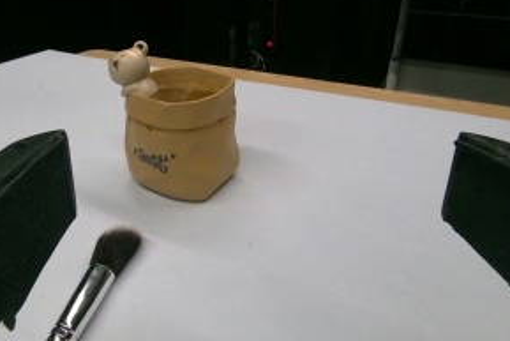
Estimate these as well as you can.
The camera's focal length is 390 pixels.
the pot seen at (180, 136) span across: 7.5 cm
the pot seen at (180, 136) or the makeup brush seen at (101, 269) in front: The makeup brush
